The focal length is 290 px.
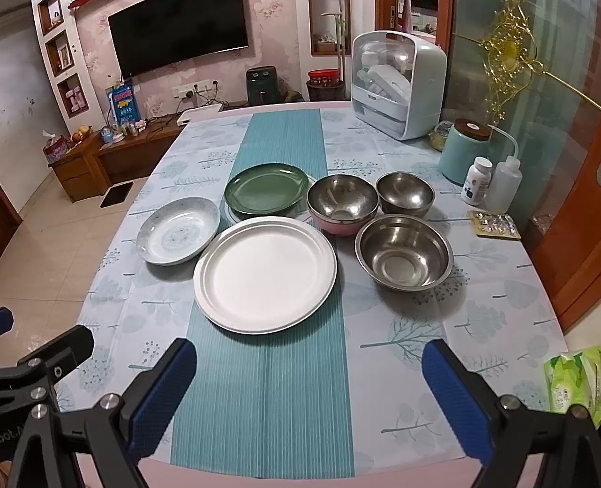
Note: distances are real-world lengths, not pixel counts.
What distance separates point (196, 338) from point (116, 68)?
2299 mm

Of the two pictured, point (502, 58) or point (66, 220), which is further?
point (66, 220)

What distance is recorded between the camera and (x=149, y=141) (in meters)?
1.764

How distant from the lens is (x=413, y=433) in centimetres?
24.9

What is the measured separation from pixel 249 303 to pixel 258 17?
1938 millimetres

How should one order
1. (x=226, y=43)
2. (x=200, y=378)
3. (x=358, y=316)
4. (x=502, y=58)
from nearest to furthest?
(x=200, y=378)
(x=358, y=316)
(x=502, y=58)
(x=226, y=43)

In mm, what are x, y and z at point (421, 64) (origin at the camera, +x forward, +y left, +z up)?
(507, -261, 402)

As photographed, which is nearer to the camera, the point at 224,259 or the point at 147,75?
the point at 224,259

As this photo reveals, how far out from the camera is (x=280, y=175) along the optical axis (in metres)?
0.593

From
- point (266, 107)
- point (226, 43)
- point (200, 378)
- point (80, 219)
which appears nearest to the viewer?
point (200, 378)

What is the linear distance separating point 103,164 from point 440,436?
8.307ft

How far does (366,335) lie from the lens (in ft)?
1.118

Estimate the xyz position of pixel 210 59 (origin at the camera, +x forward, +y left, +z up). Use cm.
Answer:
(166.8, 64.2, 131.3)

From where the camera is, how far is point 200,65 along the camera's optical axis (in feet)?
5.558

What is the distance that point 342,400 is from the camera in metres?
0.287

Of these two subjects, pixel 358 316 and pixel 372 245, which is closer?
pixel 358 316

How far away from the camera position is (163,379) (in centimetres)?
8.0

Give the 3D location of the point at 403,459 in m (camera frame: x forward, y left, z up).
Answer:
(0.230, -0.109, -0.230)

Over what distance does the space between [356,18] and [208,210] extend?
170.1cm

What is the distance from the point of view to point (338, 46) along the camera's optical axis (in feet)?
5.001

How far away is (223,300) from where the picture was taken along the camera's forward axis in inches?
15.45

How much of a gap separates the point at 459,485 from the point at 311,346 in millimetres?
255

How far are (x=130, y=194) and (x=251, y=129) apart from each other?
1.610 metres
